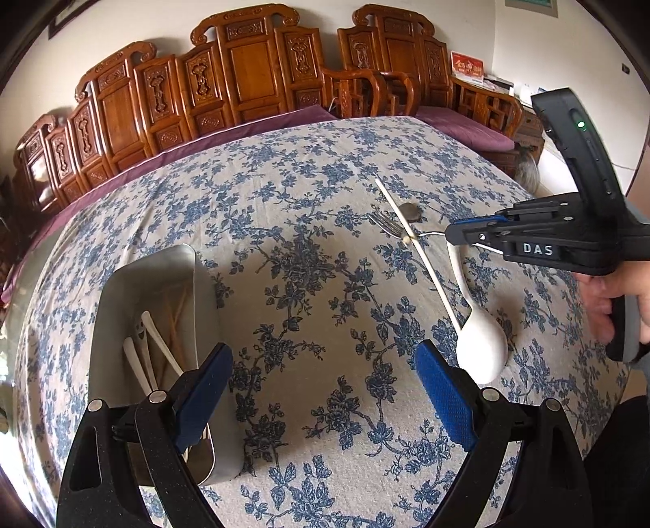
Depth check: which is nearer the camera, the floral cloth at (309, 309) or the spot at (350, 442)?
the spot at (350, 442)
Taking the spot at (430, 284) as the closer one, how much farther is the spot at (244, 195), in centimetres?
approx. 11.6 centimetres
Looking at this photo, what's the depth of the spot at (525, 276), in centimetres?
approx. 23.2 centimetres
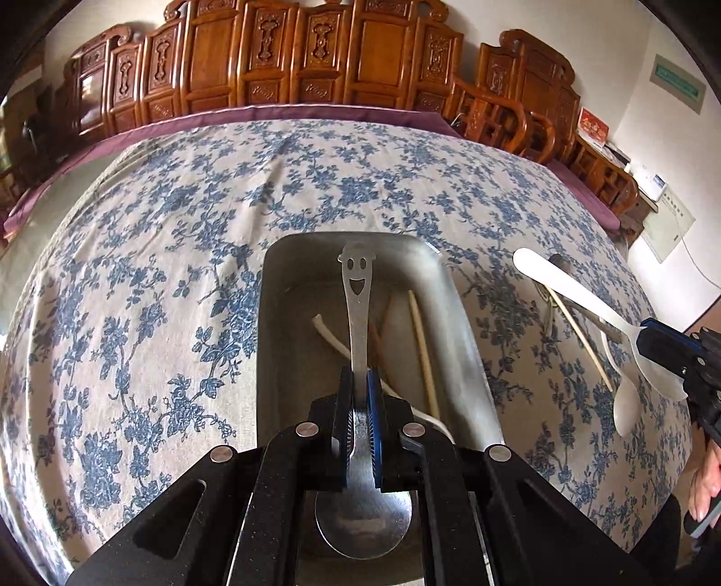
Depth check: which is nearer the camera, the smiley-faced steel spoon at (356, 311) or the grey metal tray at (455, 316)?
the smiley-faced steel spoon
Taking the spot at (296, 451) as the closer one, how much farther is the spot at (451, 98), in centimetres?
approx. 82.7 centimetres
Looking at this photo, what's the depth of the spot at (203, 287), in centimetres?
approx. 20.9 centimetres
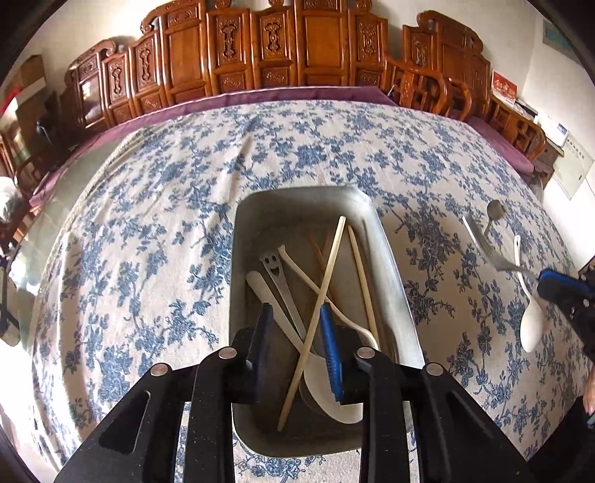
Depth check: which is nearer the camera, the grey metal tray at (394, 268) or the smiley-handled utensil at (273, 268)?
the grey metal tray
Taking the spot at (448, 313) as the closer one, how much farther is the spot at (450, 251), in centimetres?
approx. 4.2 centimetres
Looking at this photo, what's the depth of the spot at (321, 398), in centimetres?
approx. 13.7 centimetres
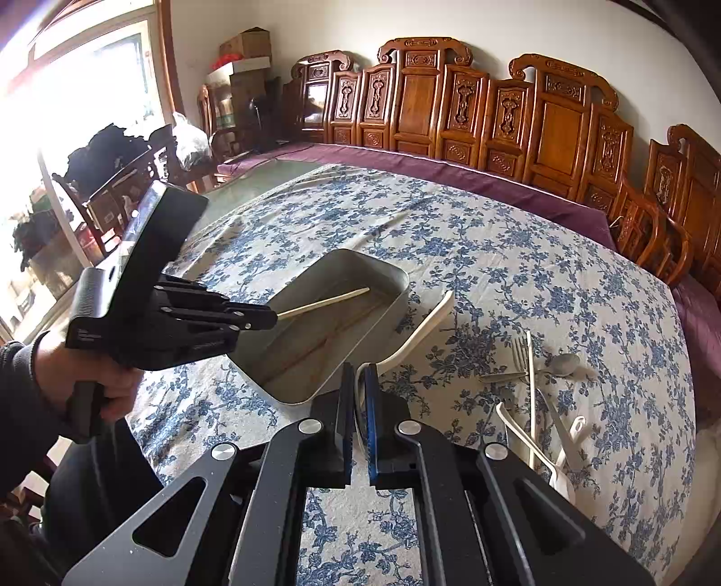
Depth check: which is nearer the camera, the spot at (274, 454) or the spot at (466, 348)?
the spot at (274, 454)
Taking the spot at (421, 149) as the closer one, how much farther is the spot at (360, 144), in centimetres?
approx. 18.4 centimetres
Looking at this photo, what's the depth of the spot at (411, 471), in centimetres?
approx. 6.6 centimetres
